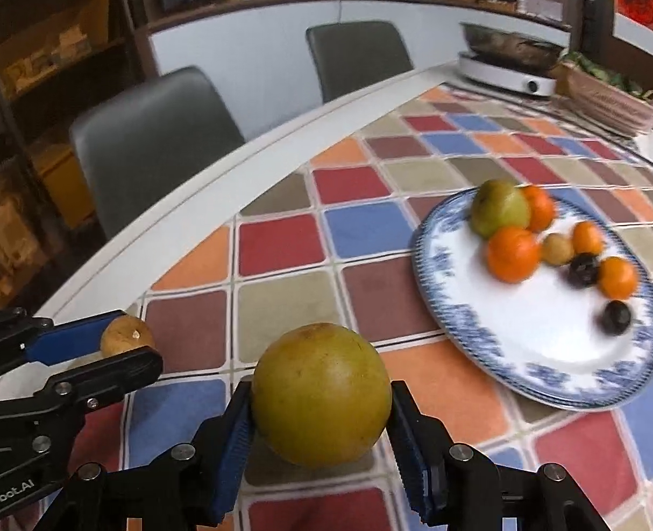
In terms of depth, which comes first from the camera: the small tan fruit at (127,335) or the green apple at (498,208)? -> the small tan fruit
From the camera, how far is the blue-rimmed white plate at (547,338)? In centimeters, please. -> 17.4 cm
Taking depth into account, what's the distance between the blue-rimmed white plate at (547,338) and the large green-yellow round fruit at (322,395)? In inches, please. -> 6.6 in
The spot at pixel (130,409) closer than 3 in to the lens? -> no
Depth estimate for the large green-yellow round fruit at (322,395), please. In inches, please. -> 3.3 in
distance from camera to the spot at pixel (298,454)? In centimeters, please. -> 8.8 cm
